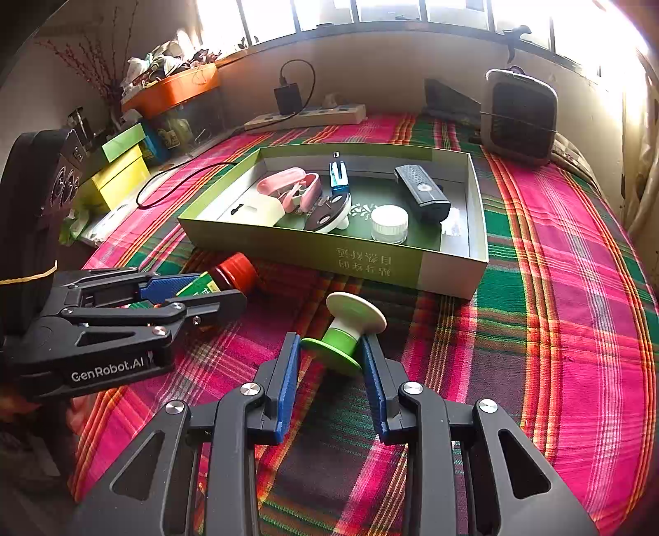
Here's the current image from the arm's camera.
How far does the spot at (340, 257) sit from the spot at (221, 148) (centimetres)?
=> 44.5
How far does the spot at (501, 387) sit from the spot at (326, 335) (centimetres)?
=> 10.0
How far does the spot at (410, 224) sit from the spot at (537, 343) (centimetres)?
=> 13.0
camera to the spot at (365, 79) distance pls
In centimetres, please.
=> 41.1
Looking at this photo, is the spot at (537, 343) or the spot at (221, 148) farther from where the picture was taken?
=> spot at (221, 148)
